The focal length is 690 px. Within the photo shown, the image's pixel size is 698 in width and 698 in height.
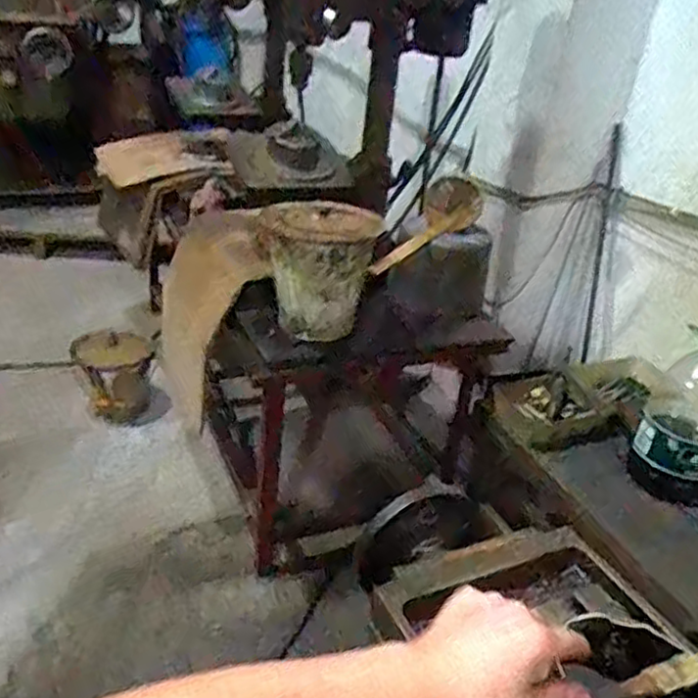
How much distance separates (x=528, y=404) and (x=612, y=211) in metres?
0.714

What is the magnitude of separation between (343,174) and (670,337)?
1035 mm

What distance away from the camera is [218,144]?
2.502m

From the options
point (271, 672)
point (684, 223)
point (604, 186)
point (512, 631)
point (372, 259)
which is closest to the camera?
point (271, 672)

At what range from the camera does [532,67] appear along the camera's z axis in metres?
2.021

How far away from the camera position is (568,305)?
86.94 inches

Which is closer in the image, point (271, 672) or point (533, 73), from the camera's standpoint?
point (271, 672)

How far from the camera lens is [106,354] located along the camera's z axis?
2.146m

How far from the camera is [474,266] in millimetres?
1617

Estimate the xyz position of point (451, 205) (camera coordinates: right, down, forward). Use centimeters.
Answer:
(26.4, -36.9, 177.5)

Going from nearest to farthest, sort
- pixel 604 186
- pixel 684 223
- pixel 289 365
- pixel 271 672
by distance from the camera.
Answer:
pixel 271 672
pixel 289 365
pixel 684 223
pixel 604 186

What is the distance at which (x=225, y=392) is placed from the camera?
1934 millimetres

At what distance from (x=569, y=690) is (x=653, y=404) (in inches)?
46.19

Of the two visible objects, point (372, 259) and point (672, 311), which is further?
point (672, 311)

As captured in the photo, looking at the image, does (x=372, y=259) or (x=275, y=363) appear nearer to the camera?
(x=372, y=259)

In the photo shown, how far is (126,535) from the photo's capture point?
189.0 centimetres

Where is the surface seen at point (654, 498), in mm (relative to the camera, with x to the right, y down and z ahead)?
(663, 325, 1502)

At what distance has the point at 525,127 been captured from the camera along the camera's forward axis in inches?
82.72

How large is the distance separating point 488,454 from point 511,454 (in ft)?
0.198

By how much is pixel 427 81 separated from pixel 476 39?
0.680 metres

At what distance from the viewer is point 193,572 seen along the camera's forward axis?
5.800 ft

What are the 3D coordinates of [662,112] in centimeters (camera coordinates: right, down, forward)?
(87.0, -65.8, 192.1)

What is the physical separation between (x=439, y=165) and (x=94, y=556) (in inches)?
70.14
